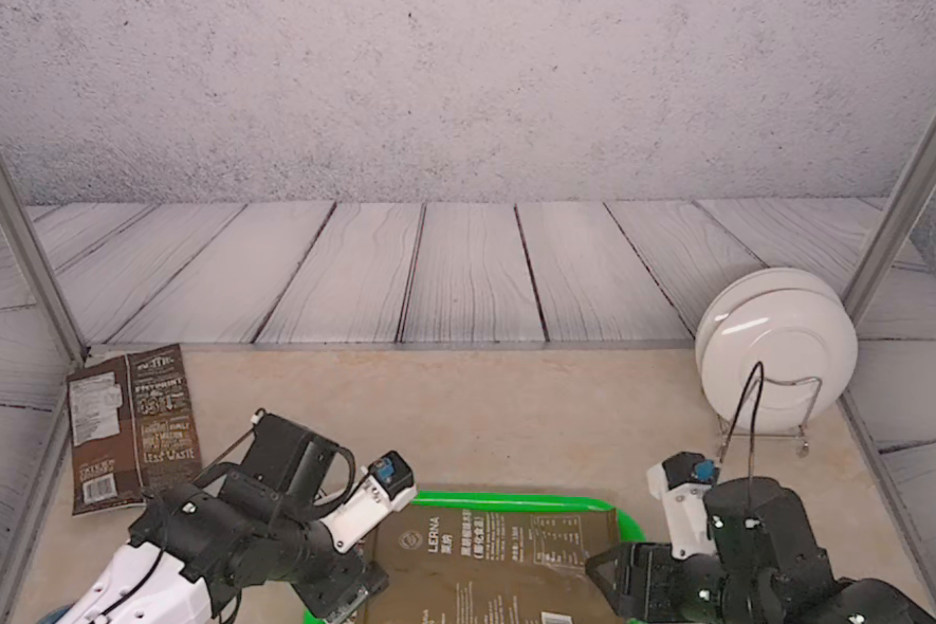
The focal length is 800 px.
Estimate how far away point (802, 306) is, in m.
1.028
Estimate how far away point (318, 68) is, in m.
0.942
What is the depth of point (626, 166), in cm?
103.6
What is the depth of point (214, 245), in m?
1.128
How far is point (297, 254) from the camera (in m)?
1.145
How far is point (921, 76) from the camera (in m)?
0.948
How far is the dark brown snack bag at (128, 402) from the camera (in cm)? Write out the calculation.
Actual size ≈ 16.8 cm
Endpoints: (68, 413), (188, 391)
Apparent size = √((188 - 68)² + (413 - 391)²) = 122 px
Depth = focal length × actual size / apparent size = 800 × 16.8 / 122 = 110.2 cm
